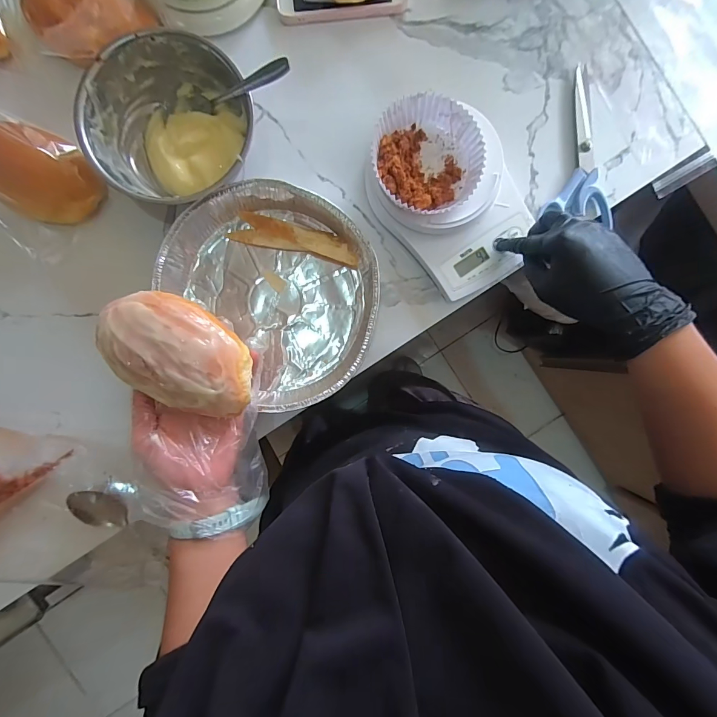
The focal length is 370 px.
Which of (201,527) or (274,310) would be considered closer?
(201,527)

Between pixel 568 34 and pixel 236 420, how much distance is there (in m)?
0.54

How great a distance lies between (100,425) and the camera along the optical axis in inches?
17.13

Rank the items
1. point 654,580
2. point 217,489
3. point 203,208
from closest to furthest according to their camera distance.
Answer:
1. point 654,580
2. point 217,489
3. point 203,208

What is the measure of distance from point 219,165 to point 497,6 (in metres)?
0.35

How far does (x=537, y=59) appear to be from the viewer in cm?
40.6

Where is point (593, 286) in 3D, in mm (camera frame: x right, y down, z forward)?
(183, -56, 289)

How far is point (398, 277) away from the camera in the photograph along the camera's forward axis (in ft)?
1.34

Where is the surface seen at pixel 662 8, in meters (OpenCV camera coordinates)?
(0.332, -0.382, 0.406)

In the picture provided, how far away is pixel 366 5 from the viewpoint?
390 millimetres

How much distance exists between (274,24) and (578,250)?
0.39 metres

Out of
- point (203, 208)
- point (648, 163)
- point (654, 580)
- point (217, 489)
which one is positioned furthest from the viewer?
point (648, 163)

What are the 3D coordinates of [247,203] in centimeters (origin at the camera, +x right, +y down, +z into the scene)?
(-11.4, -15.9, 38.3)

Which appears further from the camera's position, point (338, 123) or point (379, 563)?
point (338, 123)

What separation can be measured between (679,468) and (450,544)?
246mm

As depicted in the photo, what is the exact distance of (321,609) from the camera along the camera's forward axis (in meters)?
0.16

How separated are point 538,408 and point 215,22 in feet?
4.18

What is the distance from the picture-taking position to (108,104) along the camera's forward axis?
1.206ft

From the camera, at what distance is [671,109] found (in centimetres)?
40.8

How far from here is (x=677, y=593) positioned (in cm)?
14.5

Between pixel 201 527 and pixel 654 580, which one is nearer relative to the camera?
pixel 654 580

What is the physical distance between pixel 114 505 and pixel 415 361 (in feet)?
3.16

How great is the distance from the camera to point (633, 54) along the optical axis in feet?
1.33
